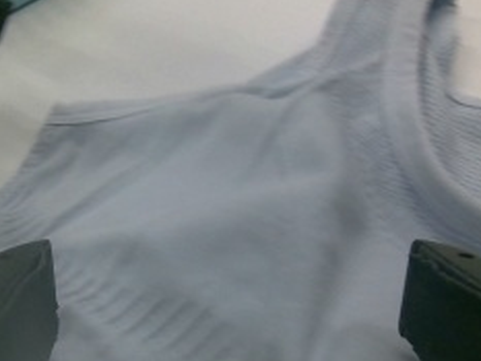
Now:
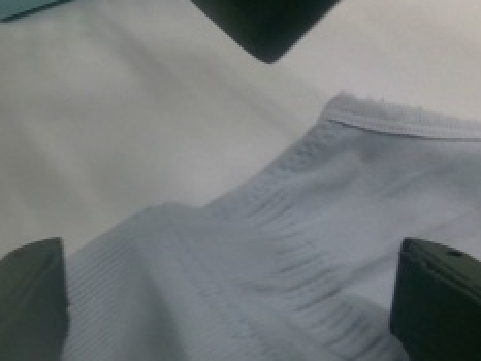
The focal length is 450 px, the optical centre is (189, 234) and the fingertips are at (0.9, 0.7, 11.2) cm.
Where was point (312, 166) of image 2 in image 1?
[44, 159]
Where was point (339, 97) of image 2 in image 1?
[54, 107]
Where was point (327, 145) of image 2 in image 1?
[49, 142]
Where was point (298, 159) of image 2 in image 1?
[34, 157]
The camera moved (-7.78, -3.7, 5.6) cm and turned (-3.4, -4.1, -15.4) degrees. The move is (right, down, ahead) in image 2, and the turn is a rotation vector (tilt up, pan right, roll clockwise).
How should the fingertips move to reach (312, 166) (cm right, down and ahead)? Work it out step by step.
In image 1: (44, 159)
Lens distortion: small
Without the rotation = (44, 159) rotated by (3.4, 4.1, 15.4) degrees = (105, 102)
Disparity in x = 105 - 312 = -207 px
Pixels from centre = 105 - 189 = -84 px
Depth = (focal length * move right - pixels from centre * move ahead) / disparity = (450 * (-7.78) - (-84) * 5.6) / (-207) = (-3501 - (-470.4)) / (-207) = -3030.6 / (-207) = 14.6 cm
Right of the camera = (x - centre x) * depth / focal length = (312 - 189) * 14.6 / 450 = 4.0 cm
Down from the camera = (y - centre y) * depth / focal length = (166 - 234) * 14.6 / 450 = -2.2 cm
From the fingertips = (right, down, depth) - fingertips = (4.0, -2.2, 14.6) - (0.9, 0.7, 11.2) = (3.1, -2.9, 3.4) cm
Would the fingertips close on that exact spot? no
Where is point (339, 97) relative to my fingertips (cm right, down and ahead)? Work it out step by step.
In image 1: (54, 107)
Lens distortion: small
Without the rotation = (54, 107) rotated by (3.4, 4.1, 15.4) degrees = (128, 53)
Disparity in x = 128 - 339 = -211 px
Pixels from centre = 128 - 189 = -61 px
Depth = (focal length * move right - pixels from centre * move ahead) / disparity = (450 * (-7.78) - (-61) * 5.6) / (-211) = (-3501 - (-341.6)) / (-211) = -3159.4 / (-211) = 15.0 cm
Right of the camera = (x - centre x) * depth / focal length = (339 - 189) * 15.0 / 450 = 5.0 cm
Down from the camera = (y - centre y) * depth / focal length = (97 - 234) * 15.0 / 450 = -4.6 cm
From the fingertips = (right, down, depth) - fingertips = (5.0, -4.6, 15.0) - (0.9, 0.7, 11.2) = (4.1, -5.3, 3.8) cm
Would the fingertips close on that exact spot? no
